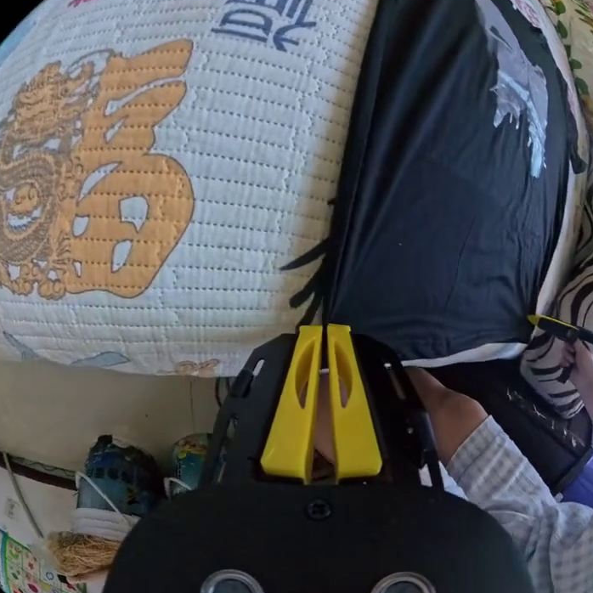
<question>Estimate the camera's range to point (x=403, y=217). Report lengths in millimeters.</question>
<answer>Around 182 millimetres.</answer>
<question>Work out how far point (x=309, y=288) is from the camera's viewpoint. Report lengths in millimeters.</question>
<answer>Around 180 millimetres.</answer>
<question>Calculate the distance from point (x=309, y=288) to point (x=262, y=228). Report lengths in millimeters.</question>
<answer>Around 56 millimetres.</answer>
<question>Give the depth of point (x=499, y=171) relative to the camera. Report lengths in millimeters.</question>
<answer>Around 199 millimetres.</answer>
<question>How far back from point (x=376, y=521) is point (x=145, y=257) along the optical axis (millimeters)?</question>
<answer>Around 97 millimetres.</answer>
